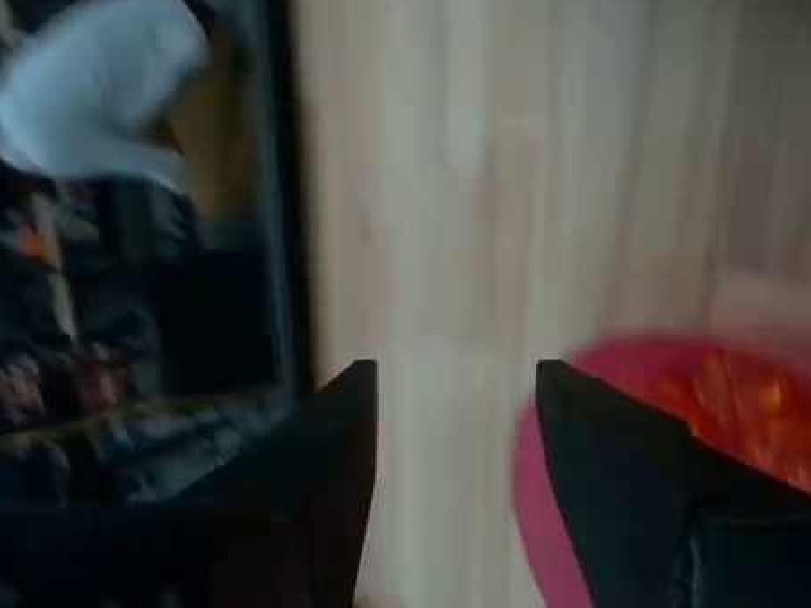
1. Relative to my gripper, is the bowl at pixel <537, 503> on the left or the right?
right
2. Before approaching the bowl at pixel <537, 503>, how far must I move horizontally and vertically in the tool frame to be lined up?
right 2.6 centimeters, then down 6.5 centimeters
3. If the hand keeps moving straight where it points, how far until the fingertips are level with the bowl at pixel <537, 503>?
4.7 centimeters
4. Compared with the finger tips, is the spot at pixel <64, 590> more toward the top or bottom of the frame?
bottom
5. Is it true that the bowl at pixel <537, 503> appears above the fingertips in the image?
no
